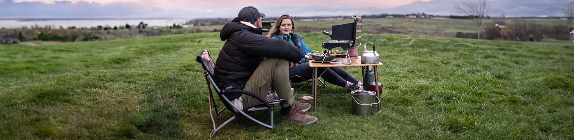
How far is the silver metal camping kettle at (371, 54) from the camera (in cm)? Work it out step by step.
Edges: (370, 42), (370, 64)
True size ≈ 26.9 cm
Apparent size = 64 − 42 = 22 px
Focal length ≈ 380 px
Depth = focal length × true size / apparent size = 380 × 26.9 / 22 = 464.6 cm
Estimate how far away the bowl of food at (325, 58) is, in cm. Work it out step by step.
Edges: (312, 58), (335, 56)
True size ≈ 29.7 cm
Apparent size = √((335 − 312)² + (58 − 56)²) = 23 px
Depth = focal length × true size / apparent size = 380 × 29.7 / 23 = 490.7 cm
